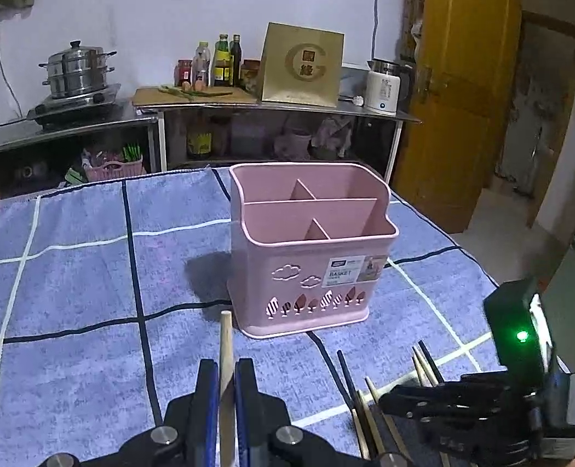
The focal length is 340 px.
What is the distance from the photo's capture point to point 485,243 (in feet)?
6.898

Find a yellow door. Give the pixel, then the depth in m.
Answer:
(463, 80), 1.466 m

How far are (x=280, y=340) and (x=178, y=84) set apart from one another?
1418 mm

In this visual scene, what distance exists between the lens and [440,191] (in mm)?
1831

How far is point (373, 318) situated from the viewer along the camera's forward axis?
0.361m

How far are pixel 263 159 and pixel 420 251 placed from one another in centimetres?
122.8

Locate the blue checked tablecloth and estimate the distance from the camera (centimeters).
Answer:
(68,294), 31.8 centimeters

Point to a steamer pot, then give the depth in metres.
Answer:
[76, 69], 0.958 metres

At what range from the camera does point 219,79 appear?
56.45 inches

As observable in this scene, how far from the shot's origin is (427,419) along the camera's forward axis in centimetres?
19.6

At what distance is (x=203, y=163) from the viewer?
152.5 centimetres

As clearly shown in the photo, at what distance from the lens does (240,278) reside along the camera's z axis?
31.2 cm

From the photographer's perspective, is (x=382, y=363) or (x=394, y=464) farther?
(x=382, y=363)

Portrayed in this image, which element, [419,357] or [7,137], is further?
[7,137]

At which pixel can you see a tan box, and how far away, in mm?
[301,64], 1137 mm

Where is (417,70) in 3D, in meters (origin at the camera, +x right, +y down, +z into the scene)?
(0.638, -0.780, 1.379)

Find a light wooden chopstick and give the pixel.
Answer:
[227,447]

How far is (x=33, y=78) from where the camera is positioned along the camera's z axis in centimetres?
111.2

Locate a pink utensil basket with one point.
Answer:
(312, 250)

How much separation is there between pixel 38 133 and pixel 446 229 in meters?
2.258

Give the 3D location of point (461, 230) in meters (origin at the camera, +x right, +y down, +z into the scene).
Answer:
(1.232, -0.059, 2.152)

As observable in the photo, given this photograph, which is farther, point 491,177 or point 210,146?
point 491,177

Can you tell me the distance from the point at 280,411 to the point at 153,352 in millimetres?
234
